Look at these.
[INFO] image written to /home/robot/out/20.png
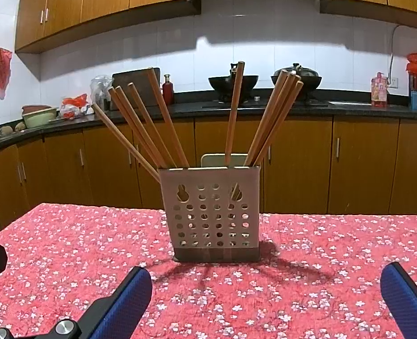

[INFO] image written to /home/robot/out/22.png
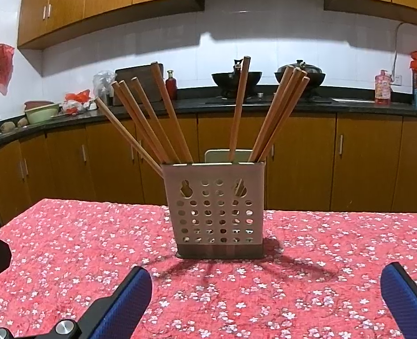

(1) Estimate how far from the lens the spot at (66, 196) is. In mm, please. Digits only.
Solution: 1840
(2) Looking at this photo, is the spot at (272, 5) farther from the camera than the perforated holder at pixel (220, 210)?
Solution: yep
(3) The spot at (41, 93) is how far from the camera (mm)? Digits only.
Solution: 2308
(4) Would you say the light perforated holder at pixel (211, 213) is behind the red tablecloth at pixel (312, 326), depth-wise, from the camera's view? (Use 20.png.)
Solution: yep
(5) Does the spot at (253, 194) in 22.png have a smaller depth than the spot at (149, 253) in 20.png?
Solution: yep
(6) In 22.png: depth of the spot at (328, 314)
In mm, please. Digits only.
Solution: 253
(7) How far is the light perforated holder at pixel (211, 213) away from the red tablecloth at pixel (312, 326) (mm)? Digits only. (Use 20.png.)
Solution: 192
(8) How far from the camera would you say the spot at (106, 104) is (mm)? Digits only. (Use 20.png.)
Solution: 2106
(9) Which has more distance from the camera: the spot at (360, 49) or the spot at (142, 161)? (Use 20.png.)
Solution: spot at (360, 49)
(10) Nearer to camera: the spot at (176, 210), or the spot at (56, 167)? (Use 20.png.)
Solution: spot at (176, 210)
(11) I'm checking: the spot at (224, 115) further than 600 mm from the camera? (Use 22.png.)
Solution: yep
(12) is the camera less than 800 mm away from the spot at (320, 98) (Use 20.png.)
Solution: nope
